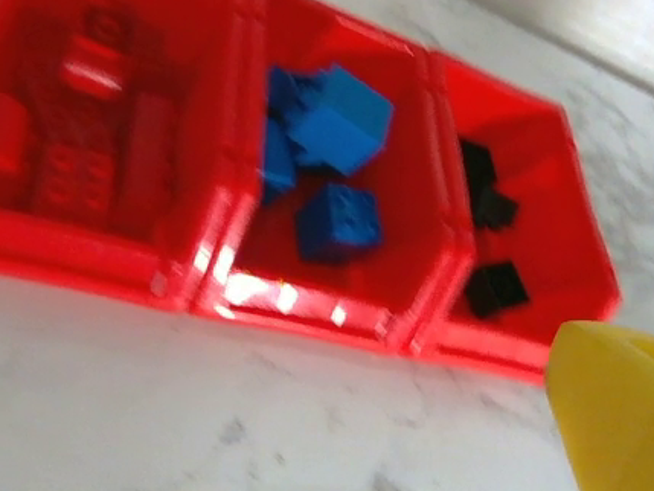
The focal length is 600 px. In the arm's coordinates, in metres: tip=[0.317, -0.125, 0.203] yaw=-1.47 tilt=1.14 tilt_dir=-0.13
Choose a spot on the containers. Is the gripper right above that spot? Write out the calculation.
Containers: pixel (61, 258)
Where the gripper would land: (32, 462)
Gap right in the picture ≈ -0.009 m (measured parallel to the ground, though from here the point appears right of the landing spot)
Gap up in the picture ≈ 0.074 m
Picture right, in the arm's axes = (cos(yaw), sin(yaw)) = (cos(-1.47), sin(-1.47)) = (0.101, -0.995)
Picture up, in the arm's axes = (-sin(yaw), cos(yaw)) = (0.995, 0.101)
Move = gap right * picture right + gap up * picture up = -0.009 * (0.101, -0.995) + 0.074 * (0.995, 0.101) = (0.073, 0.016) m
Goal = tip + move = (0.317, -0.125) + (0.073, 0.016) = (0.390, -0.109) m
Distance to move = sqrt(0.073^2 + 0.016^2) = 0.075 m
Lined up (within 0.02 m)? 0.075 >= 0.02, so no
